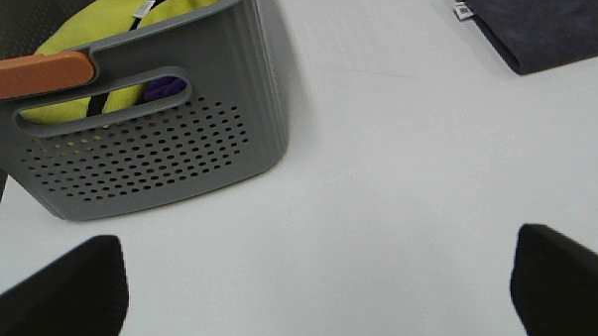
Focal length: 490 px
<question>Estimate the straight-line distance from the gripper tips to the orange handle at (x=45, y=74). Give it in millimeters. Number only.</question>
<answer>243</answer>
